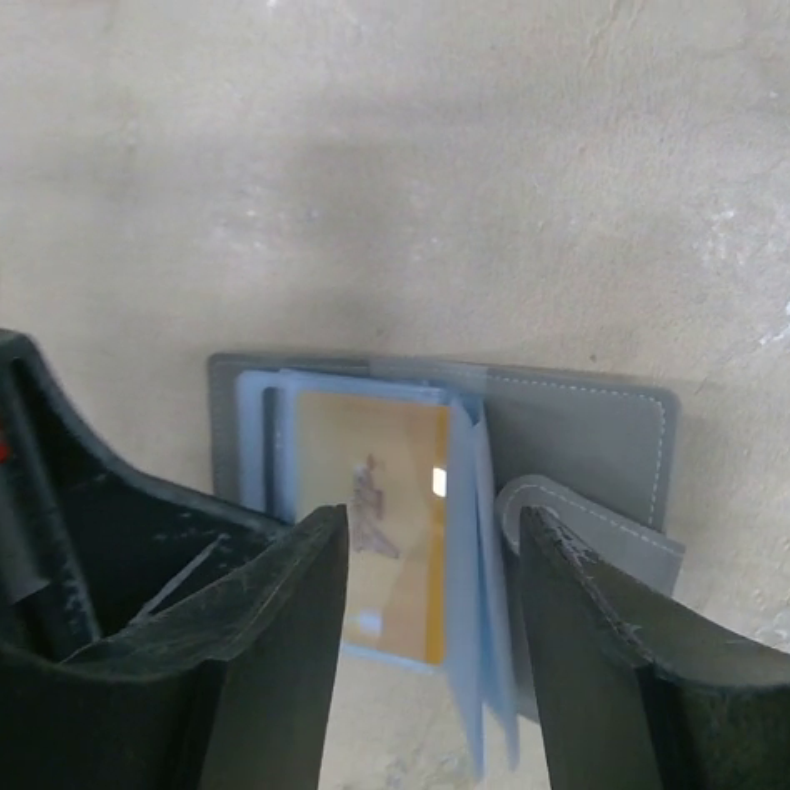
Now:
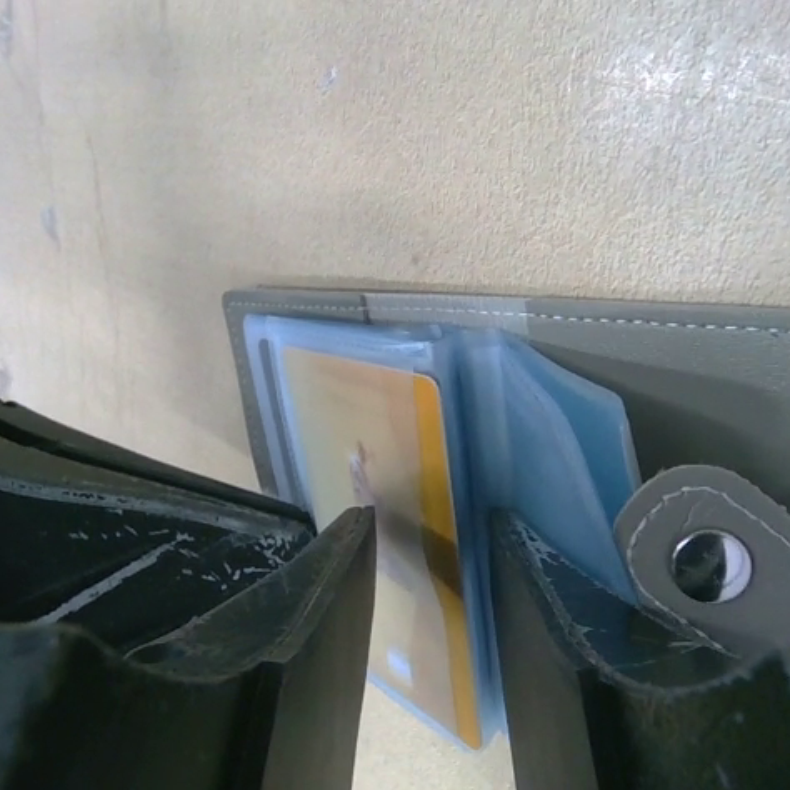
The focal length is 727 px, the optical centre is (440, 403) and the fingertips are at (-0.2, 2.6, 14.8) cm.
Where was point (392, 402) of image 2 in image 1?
[412, 427]
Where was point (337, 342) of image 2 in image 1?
[361, 387]
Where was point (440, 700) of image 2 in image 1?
[411, 639]
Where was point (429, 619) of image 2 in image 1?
[411, 578]
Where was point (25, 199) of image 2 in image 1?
out of view
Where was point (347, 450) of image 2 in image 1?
[355, 461]
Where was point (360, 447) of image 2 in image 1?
[370, 459]
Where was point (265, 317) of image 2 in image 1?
[276, 370]
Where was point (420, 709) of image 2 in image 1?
[388, 653]
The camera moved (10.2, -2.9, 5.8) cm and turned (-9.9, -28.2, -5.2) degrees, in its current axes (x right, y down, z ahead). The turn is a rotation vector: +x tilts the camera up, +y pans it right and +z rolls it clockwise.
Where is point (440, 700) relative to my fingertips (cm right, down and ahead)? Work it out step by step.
In image 1: (411, 639)
Lens distortion: small
Corrected for the turn = (411, 639) rotated by (9.9, 28.2, 5.2) degrees = (769, 534)
Disparity in x = 769 − 440 = 329 px
Pixels from centre = 769 − 440 = 329 px
Depth = (focal length × move right − pixels from centre × move ahead) ÷ disparity = (727 × 10.2 − 329 × 5.8) ÷ 329 = (7415.4 − 1908.2) ÷ 329 = 5507.2 ÷ 329 = 16.7 cm
Right of the camera = (x − centre x) × depth ÷ focal length = (440 − 440) × 16.7 ÷ 727 = 0.0 cm
Down from the camera = (y − centre y) × depth ÷ focal length = (700 − 403) × 16.7 ÷ 727 = 6.8 cm
From the fingertips = (right, down, depth) − fingertips = (0.0, 6.8, 16.7) − (-0.2, 2.6, 14.8) = (0.2, 4.2, 1.9) cm
Between the fingers? no
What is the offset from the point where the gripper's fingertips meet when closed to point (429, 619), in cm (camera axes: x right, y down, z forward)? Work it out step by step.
In image 1: (411, 578)
Lens distortion: small
Corrected for the turn = (411, 578) rotated by (9.9, 28.2, 5.2) degrees = (777, 472)
Disparity in x = 777 − 429 = 348 px
Pixels from centre = 777 − 440 = 337 px
Depth = (focal length × move right − pixels from centre × move ahead) ÷ disparity = (727 × 10.2 − 337 × 5.8) ÷ 348 = (7415.4 − 1954.6) ÷ 348 = 5460.8 ÷ 348 = 15.7 cm
Right of the camera = (x − centre x) × depth ÷ focal length = (429 − 440) × 15.7 ÷ 727 = -0.2 cm
Down from the camera = (y − centre y) × depth ÷ focal length = (619 − 403) × 15.7 ÷ 727 = 4.7 cm
From the fingertips = (right, down, depth) − fingertips = (-0.2, 4.7, 15.7) − (-0.2, 2.6, 14.8) = (0.0, 2.1, 0.9) cm
Between the fingers? no
